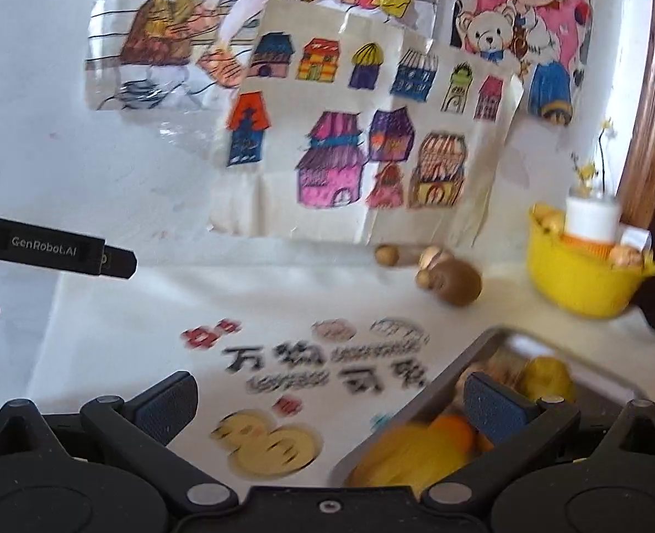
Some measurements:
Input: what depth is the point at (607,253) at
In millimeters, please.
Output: The depth is 445 mm.
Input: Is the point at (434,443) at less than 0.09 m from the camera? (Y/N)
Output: N
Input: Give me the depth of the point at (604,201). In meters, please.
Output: It's 0.439 m away.
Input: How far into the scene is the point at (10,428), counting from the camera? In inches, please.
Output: About 2.4 in from the camera.
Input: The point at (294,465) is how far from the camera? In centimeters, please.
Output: Depth: 24.4 cm.
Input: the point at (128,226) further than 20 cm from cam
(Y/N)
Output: Y
